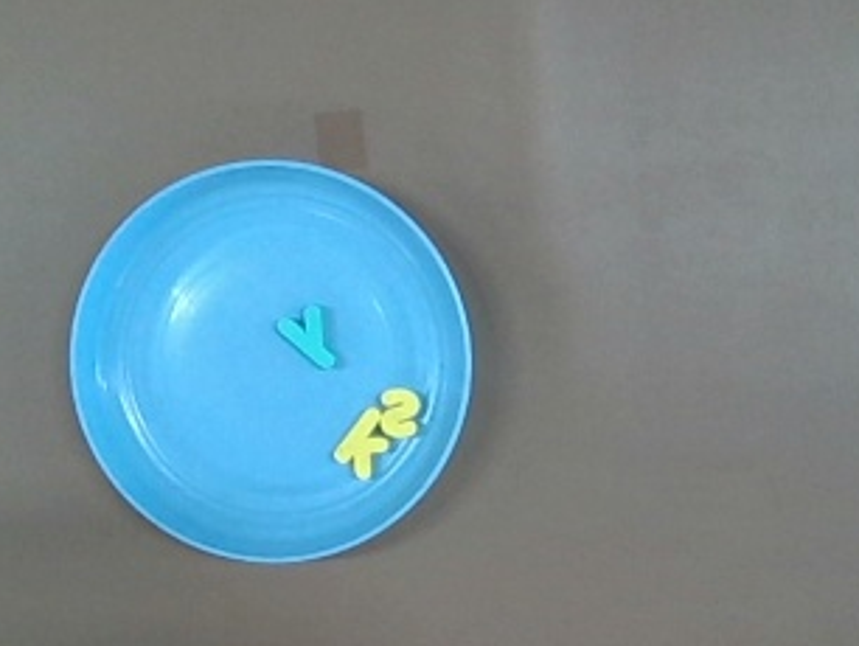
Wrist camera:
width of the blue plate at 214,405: 19.6 cm
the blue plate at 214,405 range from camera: 55.7 cm
